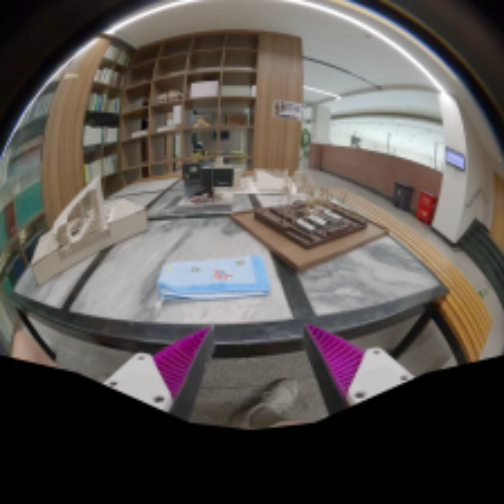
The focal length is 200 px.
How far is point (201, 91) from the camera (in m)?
2.092
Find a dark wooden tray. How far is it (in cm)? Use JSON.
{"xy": [313, 223], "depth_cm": 67.4}
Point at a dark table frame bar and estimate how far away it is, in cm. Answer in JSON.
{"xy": [253, 322], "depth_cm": 35.5}
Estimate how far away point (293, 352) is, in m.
0.337
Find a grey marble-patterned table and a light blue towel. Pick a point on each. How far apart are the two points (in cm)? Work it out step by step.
Grey marble-patterned table: at (338, 282), depth ≈ 46.2 cm
Light blue towel: at (217, 277), depth ≈ 44.1 cm
Offset in the image plane ≈ 29.9 cm
Depth offset = 46.2 − 44.1 = 2.1 cm
Total distance = √(offset in the image plane² + depth offset²) = √(29.9² + 2.1²) = 30.0 cm
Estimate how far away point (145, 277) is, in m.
0.449
